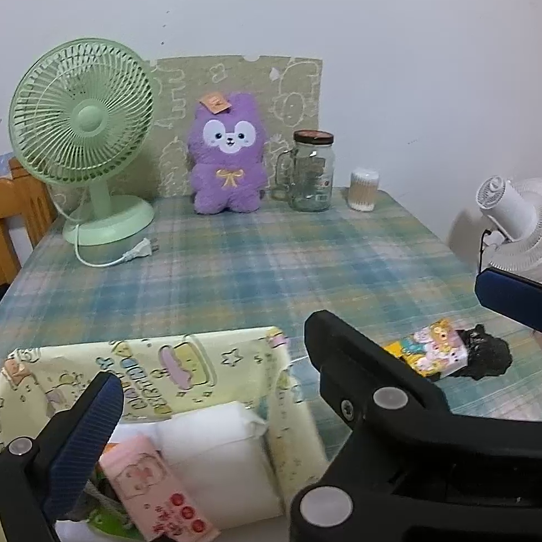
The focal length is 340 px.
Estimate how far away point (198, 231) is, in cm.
54.5
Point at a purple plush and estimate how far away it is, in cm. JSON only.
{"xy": [226, 154], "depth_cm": 54.7}
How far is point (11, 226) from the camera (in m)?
0.622
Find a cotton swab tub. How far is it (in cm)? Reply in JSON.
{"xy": [362, 189], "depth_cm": 59.7}
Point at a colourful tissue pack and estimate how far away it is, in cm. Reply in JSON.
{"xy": [428, 350], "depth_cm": 27.9}
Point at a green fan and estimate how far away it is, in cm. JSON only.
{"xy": [84, 138], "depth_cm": 38.2}
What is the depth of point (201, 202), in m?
0.585
